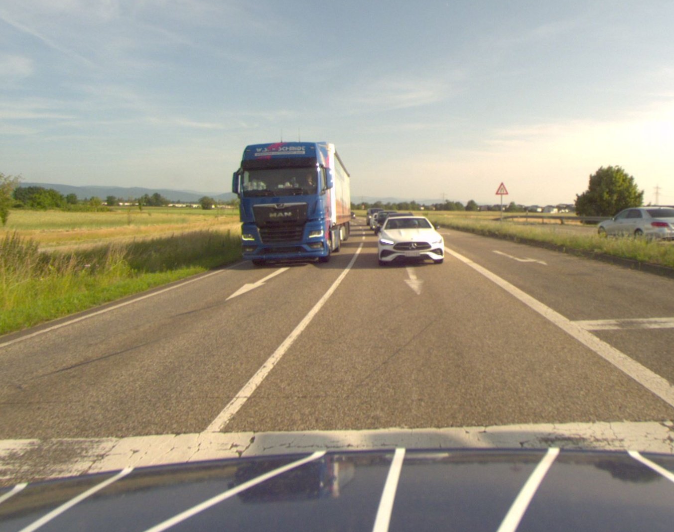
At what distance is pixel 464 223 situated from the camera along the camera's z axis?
33.4m

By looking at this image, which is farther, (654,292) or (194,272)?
(194,272)

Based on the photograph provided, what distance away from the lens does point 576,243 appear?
48.8 feet

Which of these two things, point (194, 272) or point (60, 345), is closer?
point (60, 345)

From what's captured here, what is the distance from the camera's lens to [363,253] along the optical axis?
1824 centimetres

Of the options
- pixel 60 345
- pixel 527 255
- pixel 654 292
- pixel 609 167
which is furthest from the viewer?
pixel 609 167

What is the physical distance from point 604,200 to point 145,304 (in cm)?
3871

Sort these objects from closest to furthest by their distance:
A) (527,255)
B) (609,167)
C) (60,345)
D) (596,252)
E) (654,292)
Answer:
(60,345), (654,292), (596,252), (527,255), (609,167)

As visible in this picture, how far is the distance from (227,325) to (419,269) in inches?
254

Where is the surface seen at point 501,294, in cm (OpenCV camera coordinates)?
(321, 55, 847)

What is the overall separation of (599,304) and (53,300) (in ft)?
35.7

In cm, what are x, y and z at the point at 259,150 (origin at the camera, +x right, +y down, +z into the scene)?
(-219, -346, 1359)

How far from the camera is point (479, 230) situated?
2769 cm

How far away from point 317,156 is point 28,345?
8.43m

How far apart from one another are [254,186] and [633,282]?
1052cm

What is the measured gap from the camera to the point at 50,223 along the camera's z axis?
55.0 meters

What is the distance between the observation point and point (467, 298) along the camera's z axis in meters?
8.36

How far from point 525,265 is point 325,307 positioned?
697cm

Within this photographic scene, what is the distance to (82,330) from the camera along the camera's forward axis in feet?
25.2

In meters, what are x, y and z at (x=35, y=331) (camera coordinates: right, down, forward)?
(-4.48, 0.94, 7.77)

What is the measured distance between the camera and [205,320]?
25.9ft

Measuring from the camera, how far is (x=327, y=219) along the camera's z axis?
1418 cm
